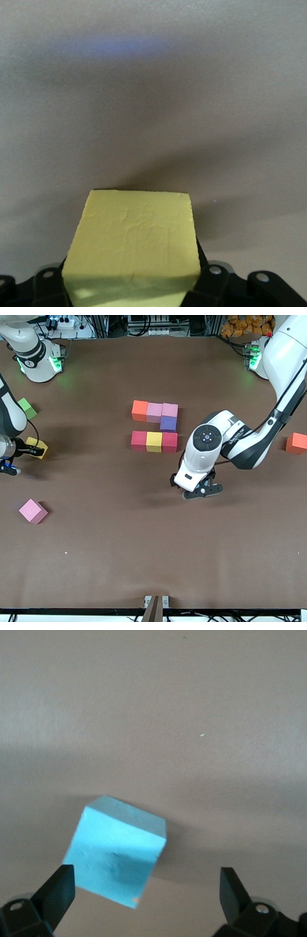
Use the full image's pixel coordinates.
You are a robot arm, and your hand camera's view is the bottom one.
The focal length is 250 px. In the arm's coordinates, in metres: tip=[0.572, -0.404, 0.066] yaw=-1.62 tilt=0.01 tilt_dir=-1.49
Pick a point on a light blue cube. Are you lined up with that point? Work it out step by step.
Light blue cube: at (116, 850)
Where the gripper would land: (148, 871)
Gap right in the image: about -0.023 m
Gap up in the image: about 0.016 m
Image right, in the arm's axes = (cos(yaw), sin(yaw)) = (cos(-1.62), sin(-1.62)) = (-0.049, -0.999)
Image up, in the arm's axes = (-sin(yaw), cos(yaw)) = (0.999, -0.049)
Move = gap right * image right + gap up * image up = -0.023 * (-0.049, -0.999) + 0.016 * (0.999, -0.049) = (0.017, 0.022) m
Target = tip + move = (0.572, -0.404) + (0.017, 0.022) = (0.589, -0.382) m
Length of the move = sqrt(0.017^2 + 0.022^2) = 0.028 m
Lined up (within 0.02 m)? 0.028 >= 0.02, so no
